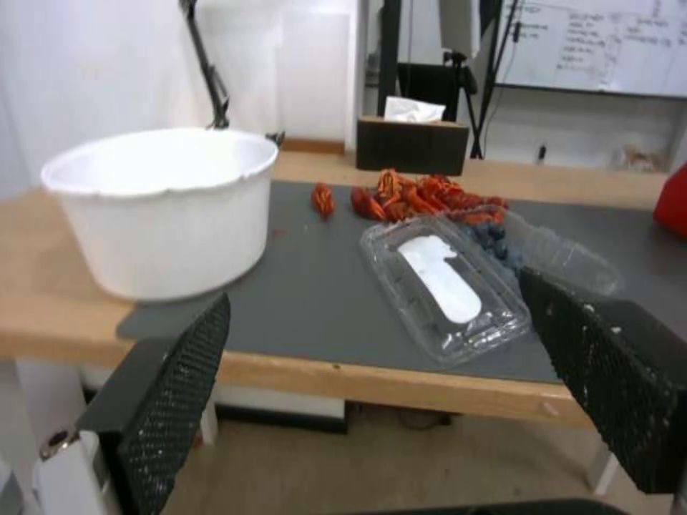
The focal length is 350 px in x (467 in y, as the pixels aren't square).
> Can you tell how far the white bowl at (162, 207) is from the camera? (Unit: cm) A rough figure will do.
30 cm from the camera.
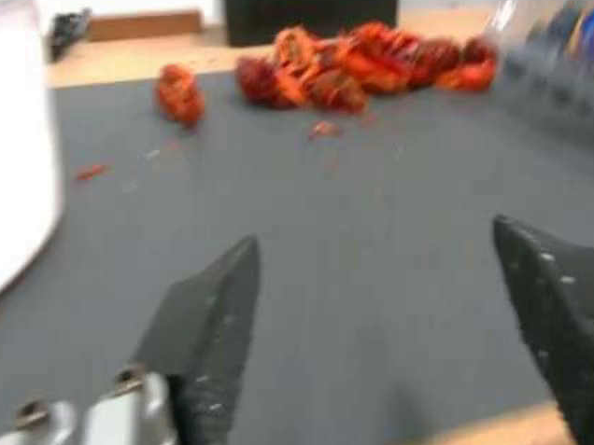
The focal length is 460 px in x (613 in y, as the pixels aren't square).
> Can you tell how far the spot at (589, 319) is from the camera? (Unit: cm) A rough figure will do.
8 cm from the camera.
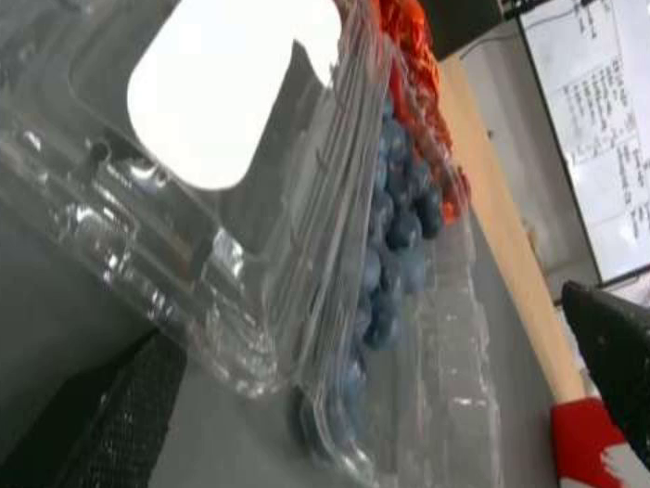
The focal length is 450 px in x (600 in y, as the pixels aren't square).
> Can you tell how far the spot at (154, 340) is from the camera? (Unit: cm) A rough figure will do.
10 cm from the camera.
